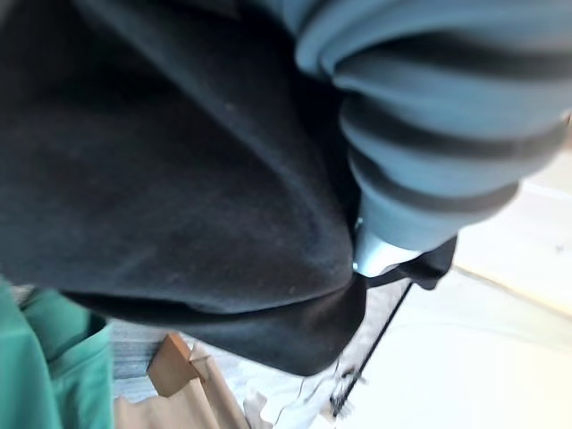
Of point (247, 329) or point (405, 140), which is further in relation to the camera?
point (247, 329)

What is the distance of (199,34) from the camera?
5.6 centimetres

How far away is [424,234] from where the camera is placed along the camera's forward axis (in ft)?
0.217

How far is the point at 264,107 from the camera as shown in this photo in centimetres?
6.3

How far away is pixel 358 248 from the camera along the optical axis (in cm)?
8.6

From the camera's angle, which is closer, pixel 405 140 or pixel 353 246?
pixel 405 140

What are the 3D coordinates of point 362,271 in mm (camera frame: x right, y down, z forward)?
(24, 17, 93)

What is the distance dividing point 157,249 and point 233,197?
0.023m

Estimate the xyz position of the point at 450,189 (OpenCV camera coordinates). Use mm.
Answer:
(32, -7, 55)

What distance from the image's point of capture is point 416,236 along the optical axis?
0.222ft

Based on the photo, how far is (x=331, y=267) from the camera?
7.9 cm

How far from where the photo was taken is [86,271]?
64 millimetres

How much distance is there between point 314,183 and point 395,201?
0.066ft

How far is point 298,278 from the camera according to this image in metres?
0.076

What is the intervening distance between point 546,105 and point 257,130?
0.051 meters

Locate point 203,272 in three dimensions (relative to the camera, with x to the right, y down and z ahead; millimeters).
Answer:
(-23, 13, 69)

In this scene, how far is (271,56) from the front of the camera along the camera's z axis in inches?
2.41

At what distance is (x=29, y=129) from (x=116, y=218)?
2.4 cm

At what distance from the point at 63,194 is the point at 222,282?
4.1 centimetres

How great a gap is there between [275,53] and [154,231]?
5.0 centimetres
